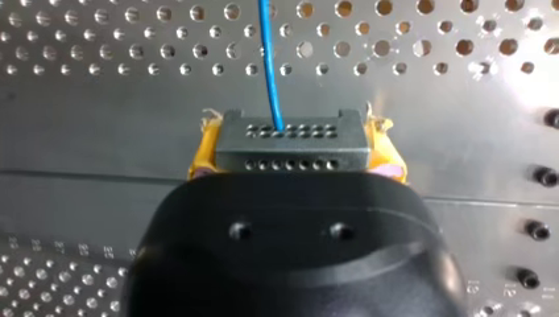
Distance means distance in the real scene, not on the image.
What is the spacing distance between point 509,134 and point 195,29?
0.580 ft

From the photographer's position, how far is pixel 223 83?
228 millimetres

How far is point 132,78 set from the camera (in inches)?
9.41

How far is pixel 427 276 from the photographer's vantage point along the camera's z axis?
0.072 m

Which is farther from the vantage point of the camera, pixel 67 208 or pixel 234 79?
pixel 67 208

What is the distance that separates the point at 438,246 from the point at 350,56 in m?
0.150

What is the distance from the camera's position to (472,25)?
0.637 ft

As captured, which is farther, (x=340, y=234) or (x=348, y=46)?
(x=348, y=46)

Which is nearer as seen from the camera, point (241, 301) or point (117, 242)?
point (241, 301)

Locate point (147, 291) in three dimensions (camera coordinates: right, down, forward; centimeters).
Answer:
(-2.4, 2.4, 7.3)

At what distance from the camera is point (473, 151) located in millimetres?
210

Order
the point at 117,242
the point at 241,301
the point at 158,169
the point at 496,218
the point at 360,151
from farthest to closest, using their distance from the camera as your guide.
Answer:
the point at 117,242 → the point at 158,169 → the point at 496,218 → the point at 360,151 → the point at 241,301

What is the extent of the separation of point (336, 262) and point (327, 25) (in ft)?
0.545

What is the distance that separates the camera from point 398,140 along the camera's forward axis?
0.217 m

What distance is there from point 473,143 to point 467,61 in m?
0.043

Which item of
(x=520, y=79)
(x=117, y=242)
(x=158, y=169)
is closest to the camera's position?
(x=520, y=79)

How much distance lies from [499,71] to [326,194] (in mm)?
158

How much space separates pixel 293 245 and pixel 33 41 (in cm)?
24.9

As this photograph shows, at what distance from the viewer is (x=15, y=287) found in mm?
309

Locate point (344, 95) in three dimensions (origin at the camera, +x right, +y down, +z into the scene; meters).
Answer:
(0.036, -0.037, 0.216)

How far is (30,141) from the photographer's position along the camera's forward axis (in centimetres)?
26.7

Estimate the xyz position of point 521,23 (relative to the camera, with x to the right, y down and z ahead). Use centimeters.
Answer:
(11.6, -6.7, 19.0)

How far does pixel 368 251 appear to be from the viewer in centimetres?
7.1
